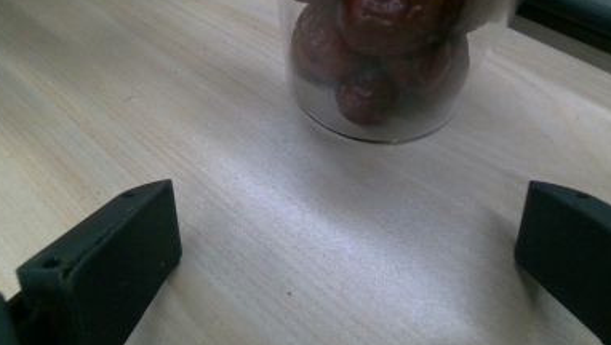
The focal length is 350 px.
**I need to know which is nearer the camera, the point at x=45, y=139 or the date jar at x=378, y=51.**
The date jar at x=378, y=51, it seems.

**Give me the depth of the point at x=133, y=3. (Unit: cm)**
The camera is 14.7 centimeters from the point at x=133, y=3.

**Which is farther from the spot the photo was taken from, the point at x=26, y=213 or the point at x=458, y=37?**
The point at x=26, y=213 is deeper.

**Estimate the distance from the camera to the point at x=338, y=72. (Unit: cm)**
Maybe 9.3 centimeters.

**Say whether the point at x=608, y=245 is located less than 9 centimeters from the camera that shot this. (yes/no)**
yes

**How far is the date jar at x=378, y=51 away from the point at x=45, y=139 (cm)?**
Looks like 11.0 centimeters.

